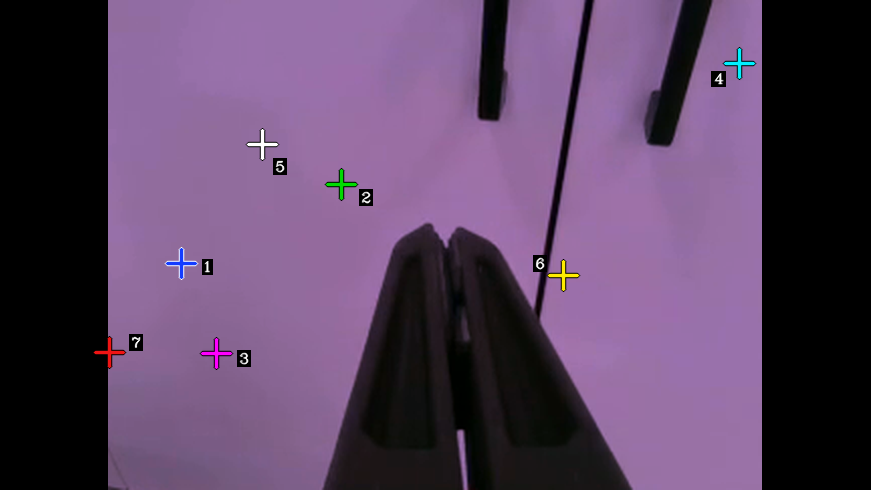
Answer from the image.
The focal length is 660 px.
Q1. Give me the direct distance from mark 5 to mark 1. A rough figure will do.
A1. 13 cm.

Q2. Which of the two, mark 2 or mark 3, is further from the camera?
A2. Mark 3.

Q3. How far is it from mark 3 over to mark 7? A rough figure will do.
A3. 11 cm.

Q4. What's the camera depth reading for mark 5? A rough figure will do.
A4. 38 cm.

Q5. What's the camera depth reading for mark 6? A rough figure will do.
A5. 40 cm.

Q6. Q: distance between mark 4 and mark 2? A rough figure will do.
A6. 22 cm.

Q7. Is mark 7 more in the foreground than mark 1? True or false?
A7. False.

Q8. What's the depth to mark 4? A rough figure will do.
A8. 31 cm.

